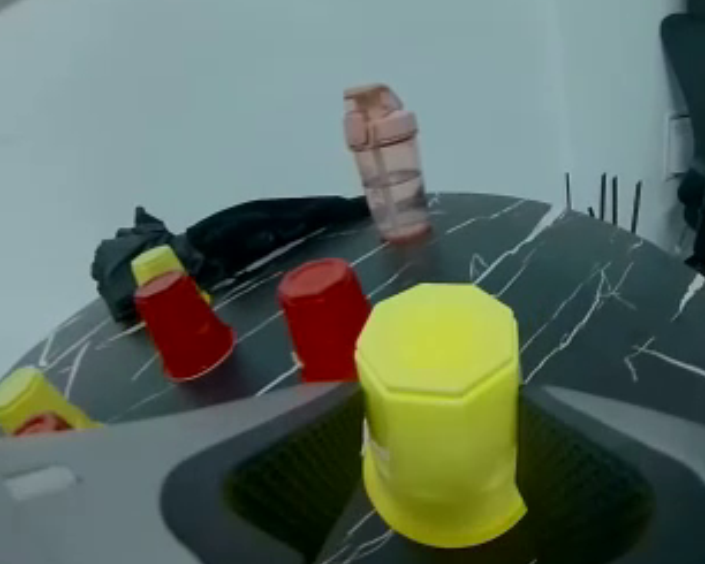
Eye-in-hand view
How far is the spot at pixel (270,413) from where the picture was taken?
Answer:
9.2 centimetres, roughly.
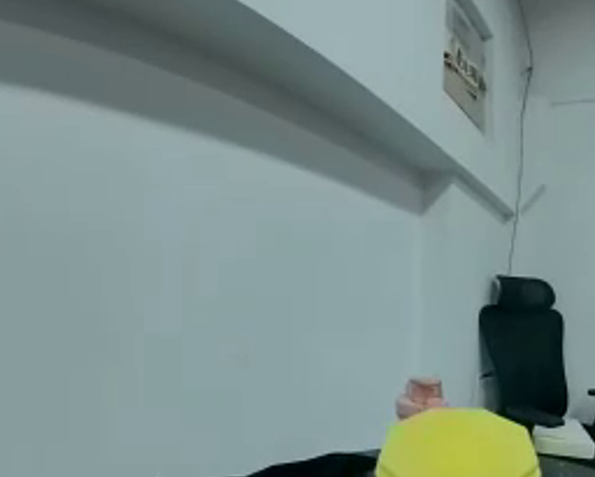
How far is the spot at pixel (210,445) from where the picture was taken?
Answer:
63.0 centimetres, roughly.
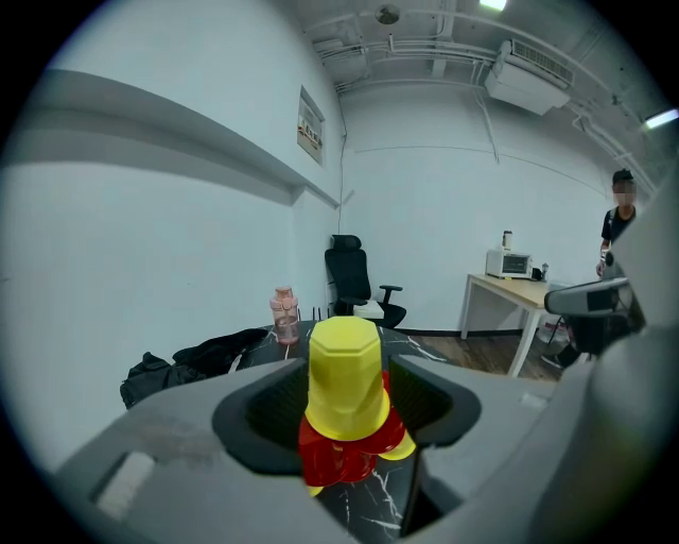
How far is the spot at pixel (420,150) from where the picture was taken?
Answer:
135.1 centimetres, roughly.
